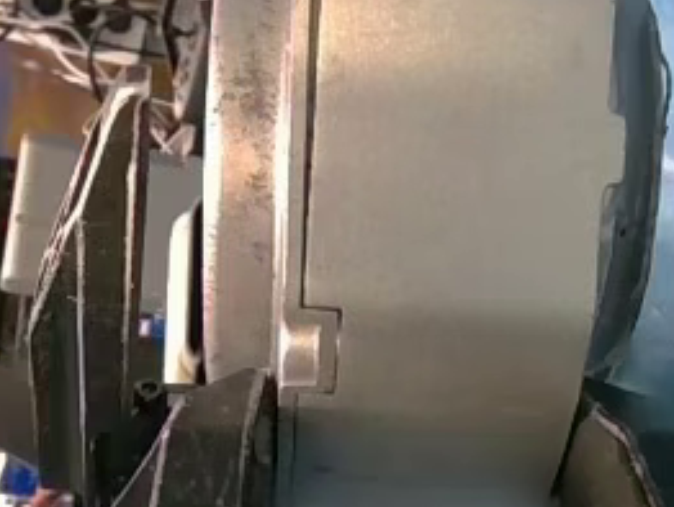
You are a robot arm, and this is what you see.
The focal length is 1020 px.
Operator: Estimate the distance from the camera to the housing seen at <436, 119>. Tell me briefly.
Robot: Depth: 0.085 m.
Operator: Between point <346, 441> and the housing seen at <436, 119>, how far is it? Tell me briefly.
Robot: Looks like 0.029 m.
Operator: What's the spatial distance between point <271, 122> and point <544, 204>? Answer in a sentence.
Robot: It's about 0.025 m.
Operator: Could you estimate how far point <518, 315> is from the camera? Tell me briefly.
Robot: 0.085 m from the camera.
